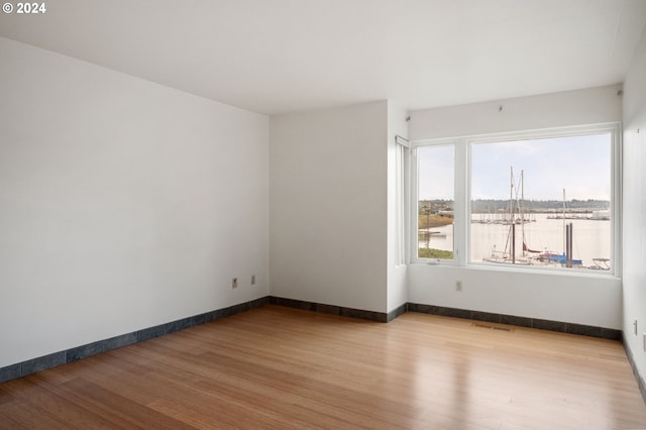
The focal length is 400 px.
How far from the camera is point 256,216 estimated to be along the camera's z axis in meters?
5.38

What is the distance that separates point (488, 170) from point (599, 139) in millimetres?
1125

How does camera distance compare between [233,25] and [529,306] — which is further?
[529,306]

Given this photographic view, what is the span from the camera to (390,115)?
15.4 ft

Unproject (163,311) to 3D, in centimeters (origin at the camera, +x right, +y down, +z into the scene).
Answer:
(-164, 99, 414)

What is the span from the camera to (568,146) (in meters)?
4.41

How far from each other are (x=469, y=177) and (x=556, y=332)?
194 centimetres

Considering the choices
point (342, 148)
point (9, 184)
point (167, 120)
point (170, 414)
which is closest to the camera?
point (170, 414)

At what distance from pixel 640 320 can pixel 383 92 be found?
301cm

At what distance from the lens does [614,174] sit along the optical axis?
4.11 meters

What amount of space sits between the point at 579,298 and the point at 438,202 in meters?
1.82

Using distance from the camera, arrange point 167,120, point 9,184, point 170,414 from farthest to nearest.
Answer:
point 167,120, point 9,184, point 170,414

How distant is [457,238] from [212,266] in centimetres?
297

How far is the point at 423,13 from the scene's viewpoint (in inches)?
102

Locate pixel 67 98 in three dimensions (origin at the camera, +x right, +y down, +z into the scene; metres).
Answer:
(-2.12, -0.97, 3.35)

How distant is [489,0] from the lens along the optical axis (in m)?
2.43

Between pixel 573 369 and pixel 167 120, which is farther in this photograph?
pixel 167 120

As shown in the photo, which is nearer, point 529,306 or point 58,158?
point 58,158

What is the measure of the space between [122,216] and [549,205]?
4449mm

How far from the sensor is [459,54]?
3271 mm

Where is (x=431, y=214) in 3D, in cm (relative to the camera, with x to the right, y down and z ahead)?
(138, -1, 514)

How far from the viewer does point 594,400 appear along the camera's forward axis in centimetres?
274

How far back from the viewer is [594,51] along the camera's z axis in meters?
3.21
